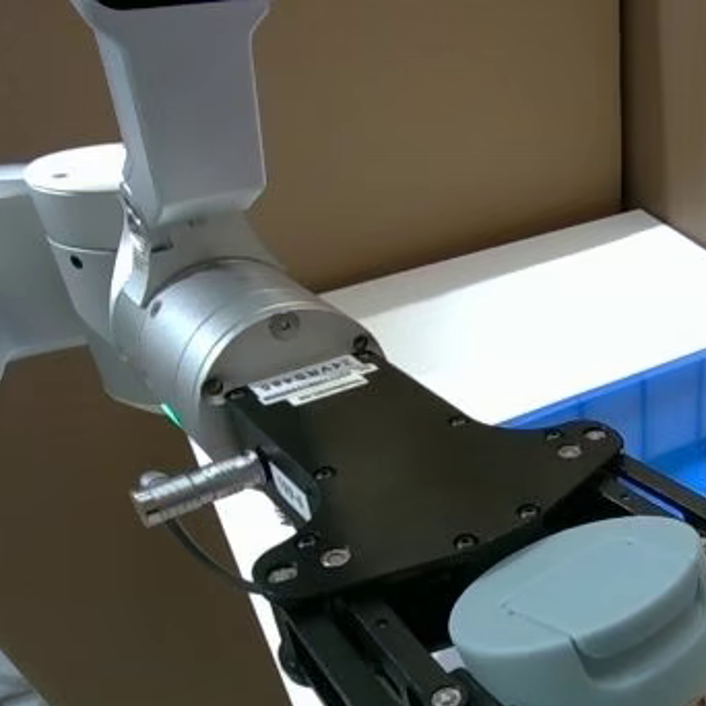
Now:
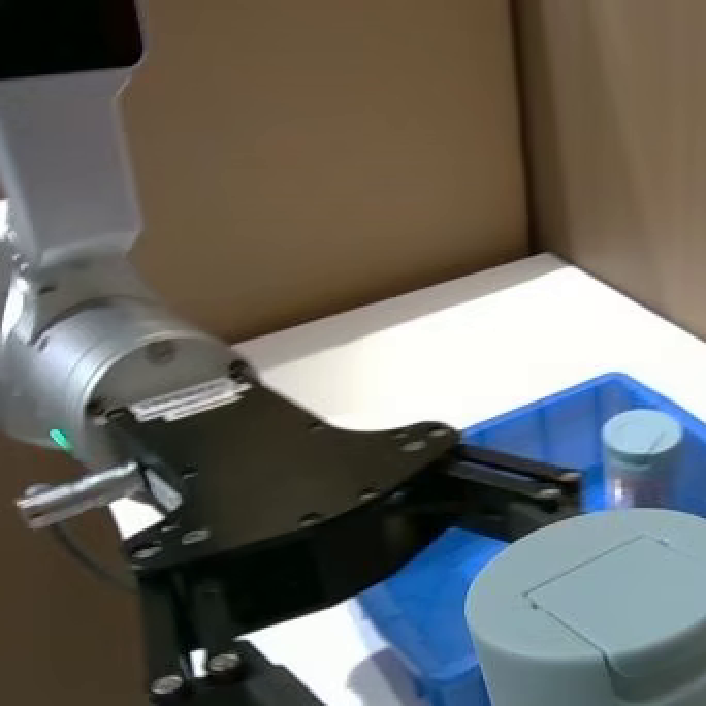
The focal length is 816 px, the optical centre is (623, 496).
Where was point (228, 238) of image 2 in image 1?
[319, 184]
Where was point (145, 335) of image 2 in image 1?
[266, 305]
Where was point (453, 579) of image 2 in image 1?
hidden
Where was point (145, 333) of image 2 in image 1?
[266, 303]
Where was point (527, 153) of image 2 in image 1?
[627, 105]
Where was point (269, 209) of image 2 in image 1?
[362, 155]
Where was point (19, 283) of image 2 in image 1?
[130, 240]
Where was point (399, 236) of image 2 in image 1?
[491, 188]
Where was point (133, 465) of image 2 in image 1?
[253, 454]
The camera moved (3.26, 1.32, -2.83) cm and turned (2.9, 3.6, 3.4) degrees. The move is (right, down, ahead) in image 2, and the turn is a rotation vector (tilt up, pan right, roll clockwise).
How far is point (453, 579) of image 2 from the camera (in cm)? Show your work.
Match in image 1: hidden, so can't triangulate
Depth by eye ≈ 52.2 cm
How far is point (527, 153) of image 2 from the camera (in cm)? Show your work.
Match in image 1: (627, 105)
Lens distortion: small
With the camera's turn undone = (627, 105) rotated by (-2.9, -3.6, -3.4) degrees = (555, 156)
Disparity in x = 555 − 527 = 28 px
Pixels from centre = 555 − 623 = -68 px
Depth = (focal length × move right − pixels from centre × move ahead) / disparity = (816 × 3.26 − (-68) × (-2.83)) / 28 = (2660.16 − 192.44) / 28 = 2467.72 / 28 = 88.1 cm
